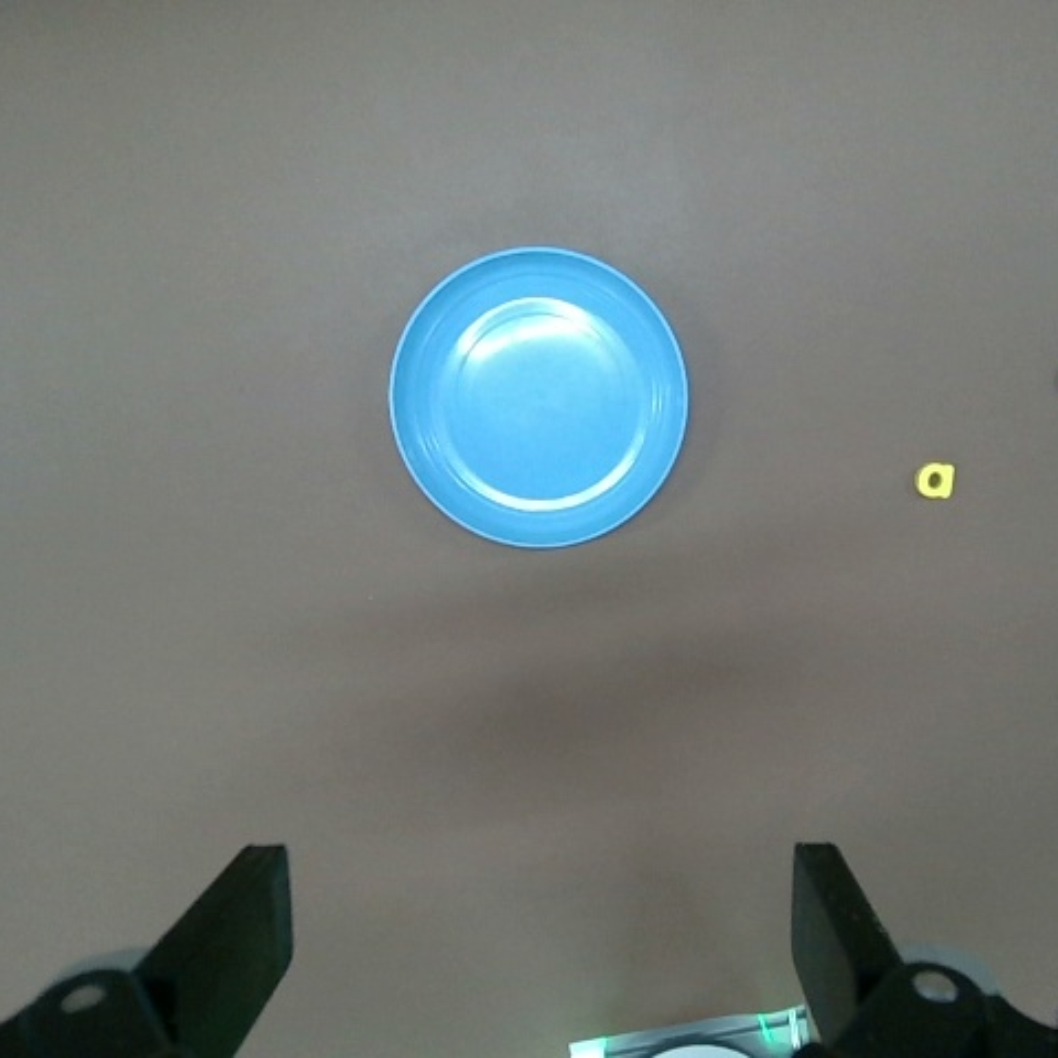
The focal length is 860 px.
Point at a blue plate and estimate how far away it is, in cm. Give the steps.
Pixel: (538, 384)
Endpoints: (538, 247), (538, 545)
Apparent size = 545 - 247 = 298 px
Actual size ~ 19.7 cm
Distance = focal length * actual size / apparent size = 860 * 19.7 / 298 = 56.9 cm
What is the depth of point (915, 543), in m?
0.620
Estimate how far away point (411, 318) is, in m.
0.552
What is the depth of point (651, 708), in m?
0.636
